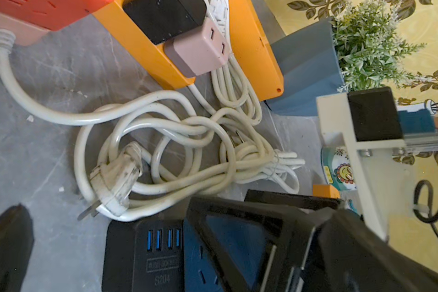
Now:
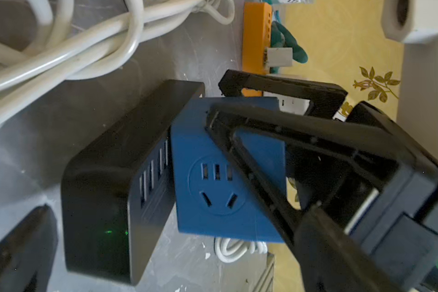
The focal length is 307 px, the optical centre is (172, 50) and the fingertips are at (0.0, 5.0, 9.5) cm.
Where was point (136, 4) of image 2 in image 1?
[232, 156]
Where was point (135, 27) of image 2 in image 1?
[231, 170]
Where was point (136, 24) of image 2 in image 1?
[231, 168]
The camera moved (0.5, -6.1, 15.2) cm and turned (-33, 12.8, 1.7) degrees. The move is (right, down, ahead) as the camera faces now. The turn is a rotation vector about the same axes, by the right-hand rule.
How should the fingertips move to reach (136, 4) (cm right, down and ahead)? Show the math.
Match in image 1: (232, 156)
Lens distortion: small, but non-square pixels can throw off triangulation
Depth by eye ≈ 14.2 cm
Right of the camera = (x − centre x) × depth ÷ focal length = (136 − 172) × 14.2 ÷ 307 = -1.7 cm
Down from the camera = (y − centre y) × depth ÷ focal length = (4 − 50) × 14.2 ÷ 307 = -2.1 cm
From the fingertips = (right, down, depth) − fingertips = (-1.7, -2.1, 14.2) − (0.0, 5.0, 9.5) = (-1.7, -7.1, 4.7) cm
Between the fingers? no
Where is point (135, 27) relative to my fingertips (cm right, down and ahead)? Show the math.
Match in image 1: (231, 170)
Lens distortion: small, but non-square pixels can throw off triangulation
Depth by eye ≈ 14.4 cm
Right of the camera = (x − centre x) × depth ÷ focal length = (135 − 172) × 14.4 ÷ 307 = -1.7 cm
Down from the camera = (y − centre y) × depth ÷ focal length = (27 − 50) × 14.4 ÷ 307 = -1.1 cm
From the fingertips = (right, down, depth) − fingertips = (-1.7, -1.1, 14.4) − (0.0, 5.0, 9.5) = (-1.7, -6.1, 4.9) cm
Between the fingers? no
